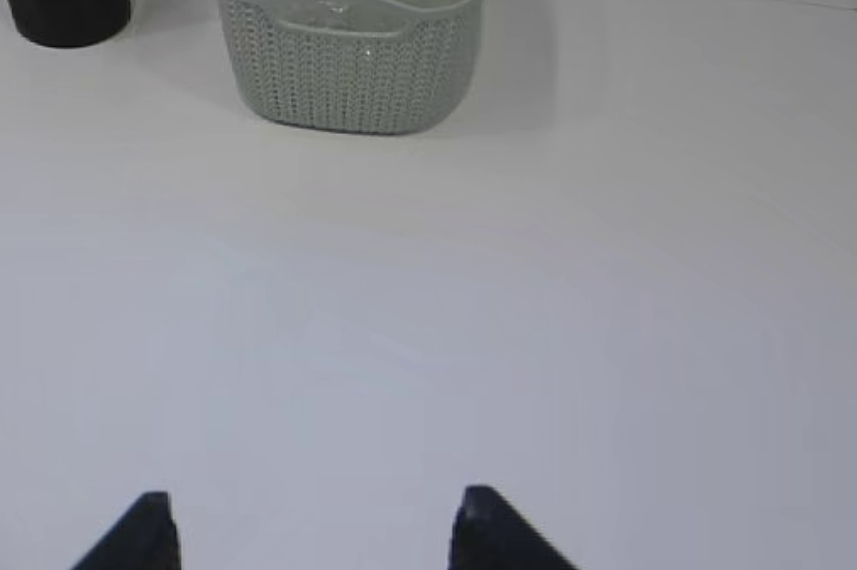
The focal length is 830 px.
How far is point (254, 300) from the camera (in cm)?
42.2
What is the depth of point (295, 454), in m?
0.369
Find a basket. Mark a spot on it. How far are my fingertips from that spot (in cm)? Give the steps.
Where the fingertips would meet: pixel (310, 512), depth ≈ 12.1 cm
Basket: pixel (346, 48), depth ≈ 45.1 cm
Ahead = object depth - fingertip depth = 45.1 - 12.1 = 33.0 cm
Right of the fingertips ≈ 1.6 cm
Down from the fingertips ≈ -18.3 cm
Total distance = √(ahead² + right² + down²) = √(33.0² + 1.6² + (-18.3)²) = 37.8 cm
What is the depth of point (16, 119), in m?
0.503
